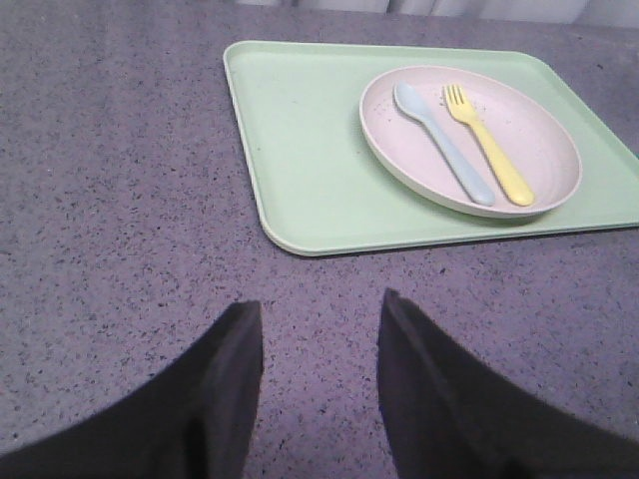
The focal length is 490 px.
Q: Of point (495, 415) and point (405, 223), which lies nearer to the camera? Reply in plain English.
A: That would be point (495, 415).
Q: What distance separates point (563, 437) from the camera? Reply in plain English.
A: That's 6.4 cm.
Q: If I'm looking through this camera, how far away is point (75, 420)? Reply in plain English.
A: Estimated at 24.6 cm.
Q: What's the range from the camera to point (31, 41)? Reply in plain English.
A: Roughly 44.4 cm from the viewpoint.
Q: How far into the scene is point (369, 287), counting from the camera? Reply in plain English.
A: 33.2 cm from the camera.
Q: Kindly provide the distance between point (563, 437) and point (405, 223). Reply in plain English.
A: My estimate is 31.6 cm.
